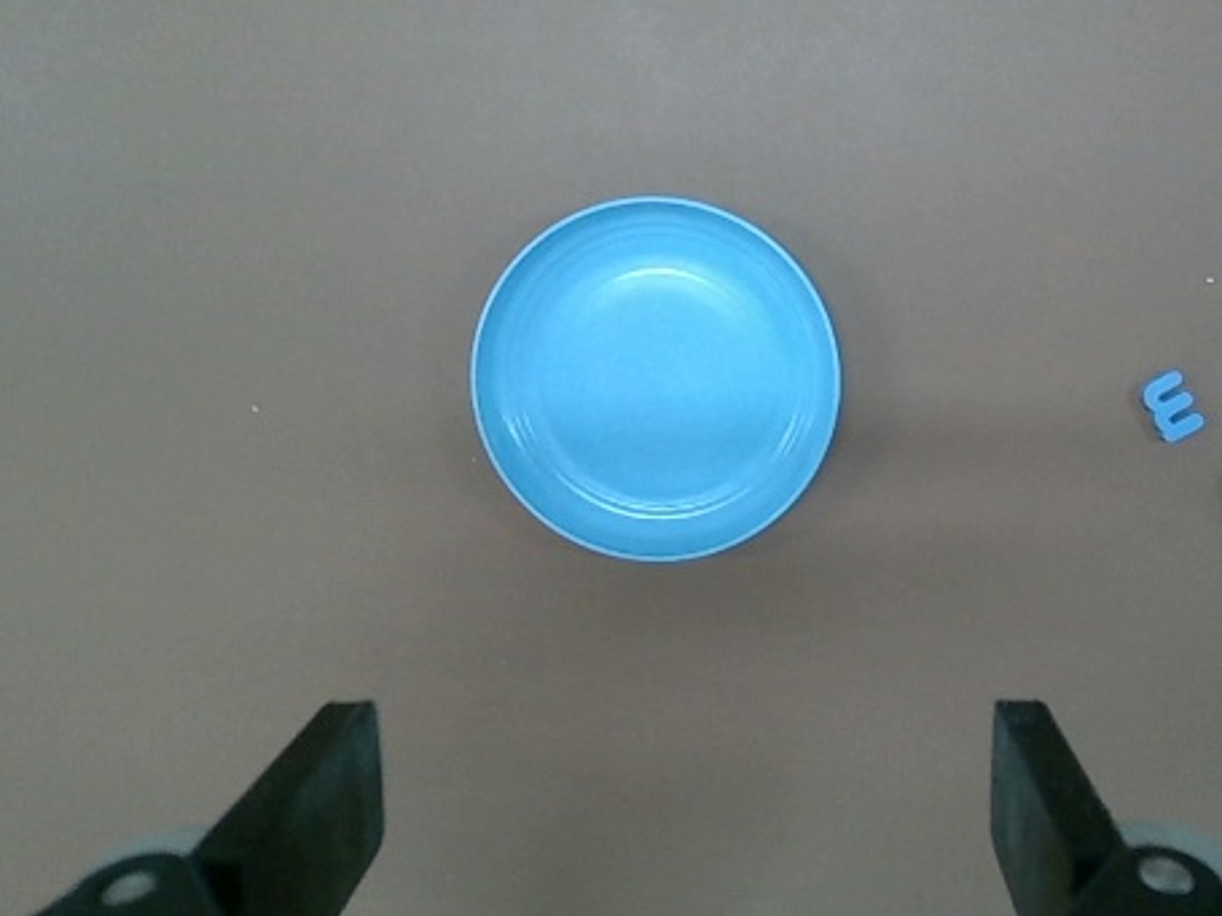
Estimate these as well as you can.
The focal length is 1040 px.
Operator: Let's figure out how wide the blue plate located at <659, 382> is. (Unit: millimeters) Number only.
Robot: 198
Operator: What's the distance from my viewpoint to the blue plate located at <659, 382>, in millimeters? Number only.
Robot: 579
